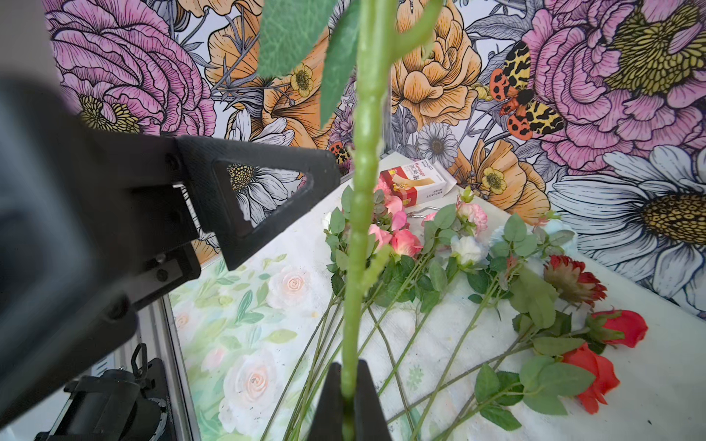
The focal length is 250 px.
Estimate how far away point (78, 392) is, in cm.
28.5
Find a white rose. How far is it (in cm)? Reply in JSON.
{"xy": [469, 251], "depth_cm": 44.7}
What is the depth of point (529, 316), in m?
0.391
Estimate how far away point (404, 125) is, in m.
0.704
